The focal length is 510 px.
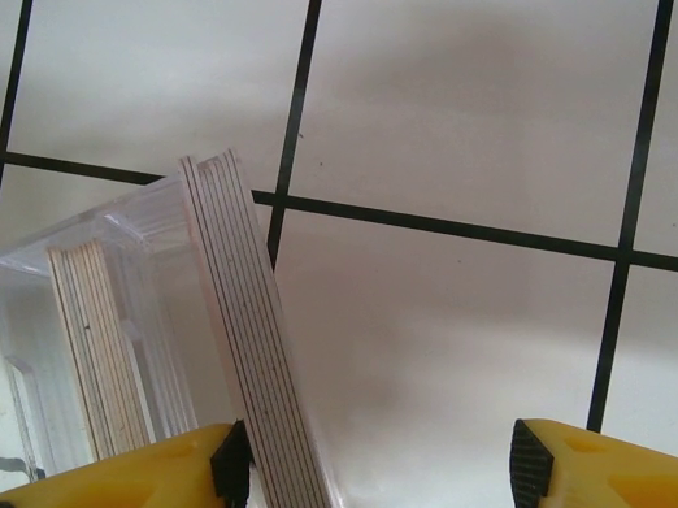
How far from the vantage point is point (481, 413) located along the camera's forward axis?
14.3 cm

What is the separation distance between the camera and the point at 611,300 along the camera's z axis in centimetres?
13.7

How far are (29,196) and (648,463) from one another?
187 millimetres

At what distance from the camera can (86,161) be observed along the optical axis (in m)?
0.172

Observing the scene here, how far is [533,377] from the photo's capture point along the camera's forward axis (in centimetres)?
14.1

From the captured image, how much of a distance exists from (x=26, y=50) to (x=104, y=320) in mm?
128

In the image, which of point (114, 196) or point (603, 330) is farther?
point (114, 196)

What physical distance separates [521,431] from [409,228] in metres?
0.075

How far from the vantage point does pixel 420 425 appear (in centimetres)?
14.7

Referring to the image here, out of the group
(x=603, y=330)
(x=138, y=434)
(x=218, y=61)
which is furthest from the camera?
(x=218, y=61)

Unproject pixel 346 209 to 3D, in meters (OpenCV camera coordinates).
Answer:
(0.002, -0.013, 0.153)

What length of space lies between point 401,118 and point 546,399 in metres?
0.090

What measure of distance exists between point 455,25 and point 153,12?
0.316 feet

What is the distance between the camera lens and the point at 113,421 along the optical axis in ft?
0.321

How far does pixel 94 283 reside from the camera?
3.94 inches

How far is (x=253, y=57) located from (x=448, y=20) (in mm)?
60

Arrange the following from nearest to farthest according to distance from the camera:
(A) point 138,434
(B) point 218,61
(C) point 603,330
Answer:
(A) point 138,434, (C) point 603,330, (B) point 218,61

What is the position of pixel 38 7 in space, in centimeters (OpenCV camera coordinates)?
(-10.0, -8.3, 17.7)

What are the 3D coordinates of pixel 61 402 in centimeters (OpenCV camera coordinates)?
(-8.9, 4.8, 16.9)

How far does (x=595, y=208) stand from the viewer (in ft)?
0.455

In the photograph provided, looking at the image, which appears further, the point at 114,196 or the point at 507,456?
the point at 114,196

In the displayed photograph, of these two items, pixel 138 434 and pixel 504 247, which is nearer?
pixel 138 434

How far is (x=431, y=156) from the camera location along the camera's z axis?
149 mm
